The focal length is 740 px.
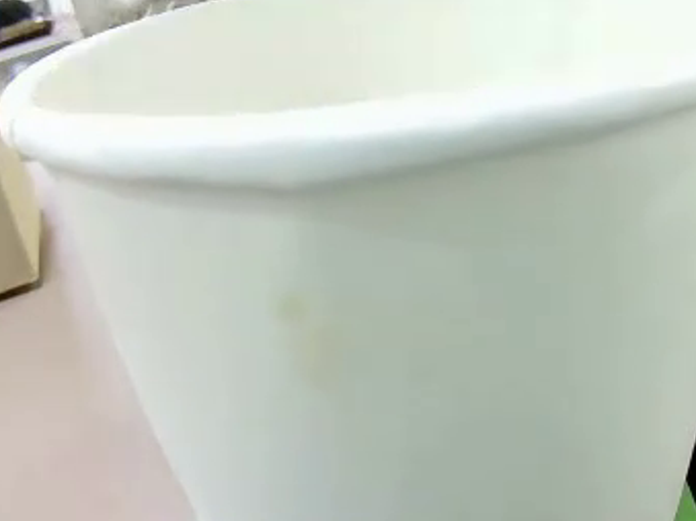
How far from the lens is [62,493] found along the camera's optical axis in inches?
10.89

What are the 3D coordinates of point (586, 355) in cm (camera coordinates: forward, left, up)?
(6.1, -2.0, -0.8)

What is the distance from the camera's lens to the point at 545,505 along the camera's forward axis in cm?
7.0

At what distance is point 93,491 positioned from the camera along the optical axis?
0.276m

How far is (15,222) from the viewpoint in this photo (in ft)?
1.444

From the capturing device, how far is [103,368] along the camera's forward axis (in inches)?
14.15

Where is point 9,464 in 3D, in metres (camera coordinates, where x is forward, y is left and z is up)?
(0.298, 0.150, -0.089)

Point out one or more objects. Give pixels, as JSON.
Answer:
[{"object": "cup", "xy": [405, 335]}]

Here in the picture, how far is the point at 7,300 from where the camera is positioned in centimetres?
45.0

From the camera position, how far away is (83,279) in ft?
1.499

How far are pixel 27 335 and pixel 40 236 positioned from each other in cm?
16.3

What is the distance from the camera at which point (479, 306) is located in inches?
2.21
